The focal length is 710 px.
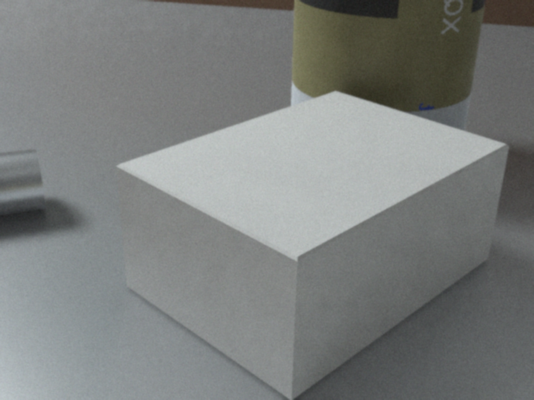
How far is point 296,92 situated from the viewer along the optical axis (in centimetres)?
34.5

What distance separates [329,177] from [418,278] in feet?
0.156

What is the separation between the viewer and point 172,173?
0.233 meters

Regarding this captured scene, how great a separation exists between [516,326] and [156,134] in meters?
0.223

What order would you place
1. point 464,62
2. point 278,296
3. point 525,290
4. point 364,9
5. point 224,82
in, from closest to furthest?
point 278,296 < point 525,290 < point 364,9 < point 464,62 < point 224,82

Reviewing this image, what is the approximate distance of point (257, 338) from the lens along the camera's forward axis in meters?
0.212

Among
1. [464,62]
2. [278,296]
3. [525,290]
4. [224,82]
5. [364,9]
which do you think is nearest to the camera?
[278,296]

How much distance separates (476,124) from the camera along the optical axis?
415mm

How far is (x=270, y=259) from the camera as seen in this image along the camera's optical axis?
196mm

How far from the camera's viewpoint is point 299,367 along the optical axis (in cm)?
20.7

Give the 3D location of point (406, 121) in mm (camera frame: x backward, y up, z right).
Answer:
(-279, 31, 55)

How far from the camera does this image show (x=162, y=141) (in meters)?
0.385

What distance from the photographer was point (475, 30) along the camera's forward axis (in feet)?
1.042

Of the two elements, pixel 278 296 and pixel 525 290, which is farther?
pixel 525 290

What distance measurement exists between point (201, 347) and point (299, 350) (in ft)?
0.137

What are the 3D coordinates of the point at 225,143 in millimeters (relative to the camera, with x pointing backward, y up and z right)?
(-256, 20, -15)

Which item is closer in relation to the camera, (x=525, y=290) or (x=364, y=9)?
(x=525, y=290)

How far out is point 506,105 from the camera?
0.446 metres

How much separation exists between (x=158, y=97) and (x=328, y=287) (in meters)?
0.275

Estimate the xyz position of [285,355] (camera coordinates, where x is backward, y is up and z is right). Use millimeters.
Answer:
(-205, -45, 5)

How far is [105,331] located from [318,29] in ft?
0.530

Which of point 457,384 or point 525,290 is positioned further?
point 525,290

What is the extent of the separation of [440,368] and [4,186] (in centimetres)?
18.6
